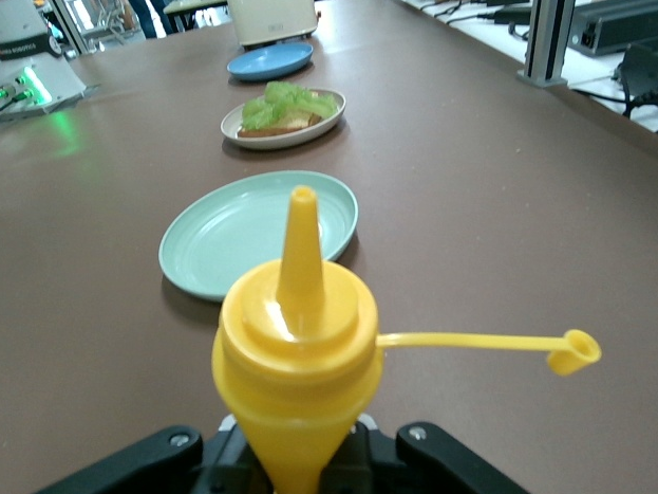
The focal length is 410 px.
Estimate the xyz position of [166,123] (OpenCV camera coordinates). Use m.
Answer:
(-0.305, -0.232, 0.766)

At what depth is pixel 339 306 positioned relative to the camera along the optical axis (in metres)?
0.092

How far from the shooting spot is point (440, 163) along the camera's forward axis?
19.28 inches

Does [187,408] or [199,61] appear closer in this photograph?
[187,408]

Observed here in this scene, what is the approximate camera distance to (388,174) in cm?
49.0

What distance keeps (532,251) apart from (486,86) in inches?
16.15

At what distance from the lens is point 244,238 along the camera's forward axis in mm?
424

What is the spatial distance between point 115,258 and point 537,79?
25.00 inches

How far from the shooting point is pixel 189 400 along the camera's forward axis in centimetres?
28.9

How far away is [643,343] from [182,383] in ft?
1.049

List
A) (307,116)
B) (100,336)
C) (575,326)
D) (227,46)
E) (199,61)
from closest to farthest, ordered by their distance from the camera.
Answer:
1. (575,326)
2. (100,336)
3. (307,116)
4. (199,61)
5. (227,46)

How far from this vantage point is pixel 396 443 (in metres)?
0.114

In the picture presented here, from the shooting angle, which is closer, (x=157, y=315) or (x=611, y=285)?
(x=611, y=285)

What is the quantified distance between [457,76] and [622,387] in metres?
0.604

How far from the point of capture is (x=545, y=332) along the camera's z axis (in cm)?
28.3

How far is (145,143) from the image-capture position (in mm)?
699

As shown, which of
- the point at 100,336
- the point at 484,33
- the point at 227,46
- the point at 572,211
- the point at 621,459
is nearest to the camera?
the point at 621,459

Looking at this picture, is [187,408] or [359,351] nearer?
[359,351]

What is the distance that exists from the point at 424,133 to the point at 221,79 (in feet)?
1.912

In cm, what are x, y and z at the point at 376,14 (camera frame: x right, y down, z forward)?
(14.5, -71.0, 124.2)

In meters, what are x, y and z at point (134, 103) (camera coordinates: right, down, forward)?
(-0.431, -0.319, 0.904)

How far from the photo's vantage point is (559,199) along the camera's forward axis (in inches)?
15.64

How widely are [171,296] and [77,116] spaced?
0.738 m
